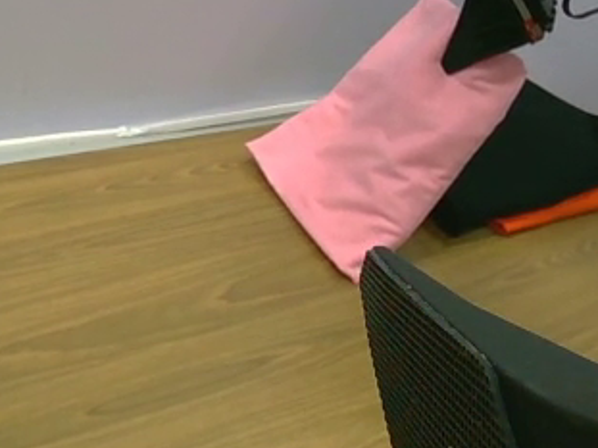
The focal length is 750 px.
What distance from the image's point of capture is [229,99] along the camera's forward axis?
2.880 feet

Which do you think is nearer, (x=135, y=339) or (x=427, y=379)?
(x=427, y=379)

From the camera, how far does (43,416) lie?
0.502m

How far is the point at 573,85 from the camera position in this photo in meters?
1.014

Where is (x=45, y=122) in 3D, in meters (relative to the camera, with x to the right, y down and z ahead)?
(-0.266, -0.106, 0.758)

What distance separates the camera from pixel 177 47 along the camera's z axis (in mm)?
795

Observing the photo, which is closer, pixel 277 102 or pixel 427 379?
pixel 427 379

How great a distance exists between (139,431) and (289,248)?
0.242m

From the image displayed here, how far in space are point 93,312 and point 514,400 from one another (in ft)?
1.765

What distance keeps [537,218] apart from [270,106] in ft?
1.069

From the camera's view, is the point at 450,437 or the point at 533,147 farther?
the point at 533,147

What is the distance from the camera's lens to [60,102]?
0.754m

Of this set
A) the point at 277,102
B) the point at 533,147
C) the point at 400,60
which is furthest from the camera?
the point at 277,102

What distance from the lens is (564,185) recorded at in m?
0.829

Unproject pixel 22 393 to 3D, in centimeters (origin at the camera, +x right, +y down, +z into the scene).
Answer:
(-19.3, 11.8, 51.2)

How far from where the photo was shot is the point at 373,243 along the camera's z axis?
0.709m

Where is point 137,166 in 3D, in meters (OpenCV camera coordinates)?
(-0.164, -0.059, 0.750)

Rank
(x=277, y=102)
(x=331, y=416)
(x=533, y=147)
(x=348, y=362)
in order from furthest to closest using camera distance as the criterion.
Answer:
1. (x=277, y=102)
2. (x=533, y=147)
3. (x=348, y=362)
4. (x=331, y=416)

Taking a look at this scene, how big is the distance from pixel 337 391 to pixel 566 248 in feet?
1.101

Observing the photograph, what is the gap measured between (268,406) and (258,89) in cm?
44.8

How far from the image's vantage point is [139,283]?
621 millimetres

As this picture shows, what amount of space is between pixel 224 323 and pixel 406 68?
274 mm

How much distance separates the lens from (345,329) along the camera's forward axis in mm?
634
